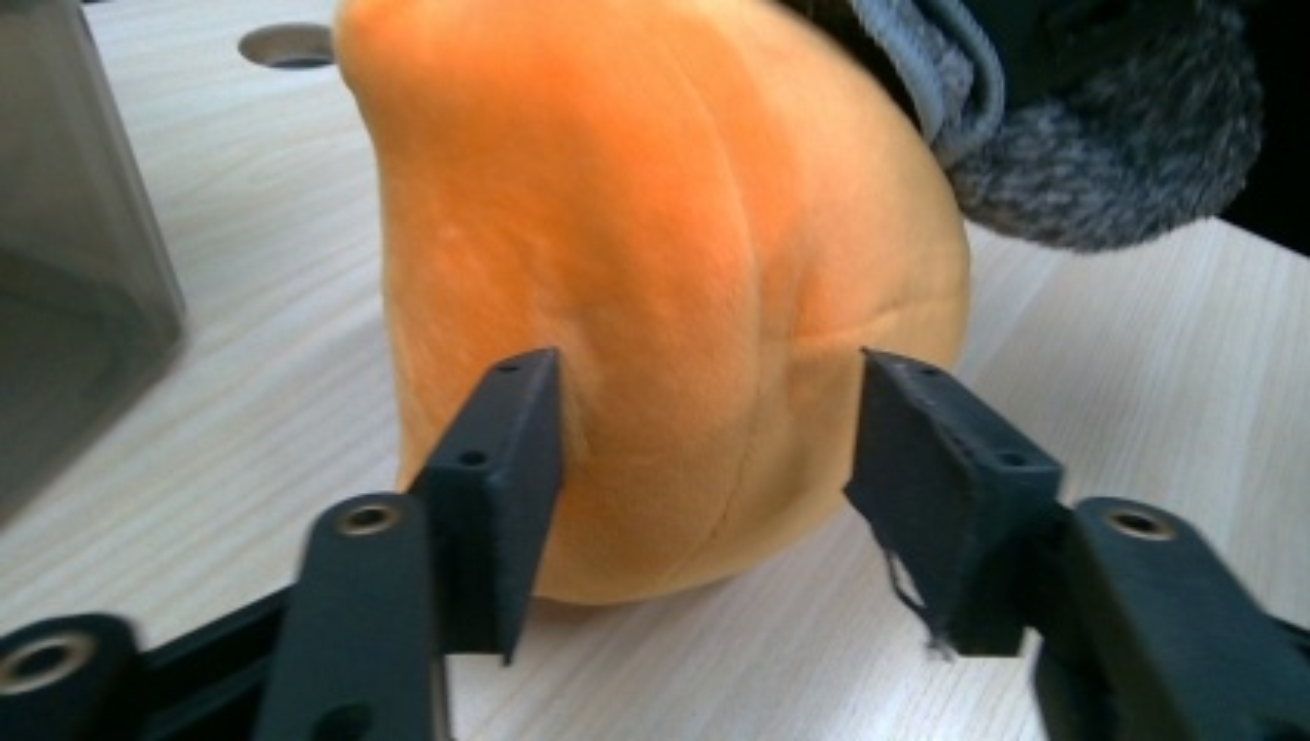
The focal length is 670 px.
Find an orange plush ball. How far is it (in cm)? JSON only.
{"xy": [665, 279], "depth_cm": 11.1}
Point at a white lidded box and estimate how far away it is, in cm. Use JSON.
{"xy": [60, 279], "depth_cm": 14.6}
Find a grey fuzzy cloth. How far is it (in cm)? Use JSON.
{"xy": [1082, 140], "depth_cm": 13.8}
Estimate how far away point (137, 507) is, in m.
0.16
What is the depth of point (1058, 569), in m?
0.07
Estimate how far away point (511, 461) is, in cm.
7.3
